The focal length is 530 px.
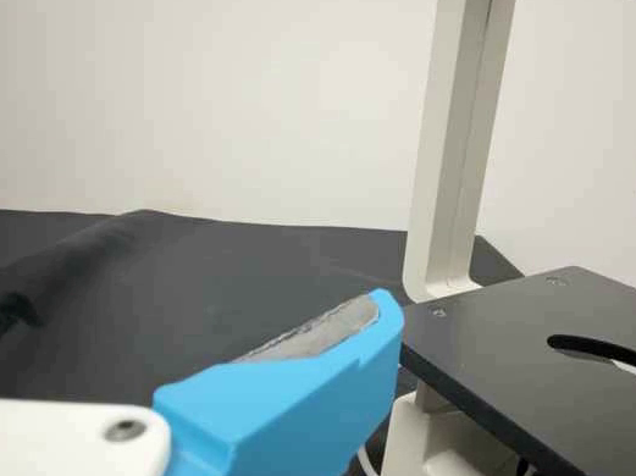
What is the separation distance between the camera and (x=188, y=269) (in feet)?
2.577

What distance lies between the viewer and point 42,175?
1.041 metres

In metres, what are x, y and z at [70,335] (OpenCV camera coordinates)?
(-0.272, 0.107, 0.591)

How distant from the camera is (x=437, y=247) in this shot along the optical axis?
33.2 centimetres

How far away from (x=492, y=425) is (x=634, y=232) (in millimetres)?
874

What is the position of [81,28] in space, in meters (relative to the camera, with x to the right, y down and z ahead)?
(-0.415, -0.368, 0.943)

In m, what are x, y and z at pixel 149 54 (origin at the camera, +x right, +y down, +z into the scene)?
(-0.299, -0.327, 0.951)

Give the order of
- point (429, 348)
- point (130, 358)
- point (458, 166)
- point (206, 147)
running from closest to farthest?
point (429, 348)
point (458, 166)
point (130, 358)
point (206, 147)

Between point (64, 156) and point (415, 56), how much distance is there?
681mm

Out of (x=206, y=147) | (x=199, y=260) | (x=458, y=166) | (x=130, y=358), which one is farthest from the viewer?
(x=206, y=147)

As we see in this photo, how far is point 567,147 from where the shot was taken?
0.897 metres

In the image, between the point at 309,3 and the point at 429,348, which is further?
the point at 309,3

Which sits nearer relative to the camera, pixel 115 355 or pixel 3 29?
pixel 115 355

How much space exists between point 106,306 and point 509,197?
676 mm

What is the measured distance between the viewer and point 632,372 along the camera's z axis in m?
0.255

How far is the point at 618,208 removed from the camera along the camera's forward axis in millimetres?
926

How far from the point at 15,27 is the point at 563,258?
41.58 inches

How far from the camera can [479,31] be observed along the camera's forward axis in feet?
0.955

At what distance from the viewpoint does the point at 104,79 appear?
97.2 cm

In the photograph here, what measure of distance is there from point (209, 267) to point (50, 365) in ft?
0.958

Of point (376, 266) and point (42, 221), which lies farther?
point (42, 221)

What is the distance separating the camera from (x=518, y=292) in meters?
0.318

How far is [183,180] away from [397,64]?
17.80 inches
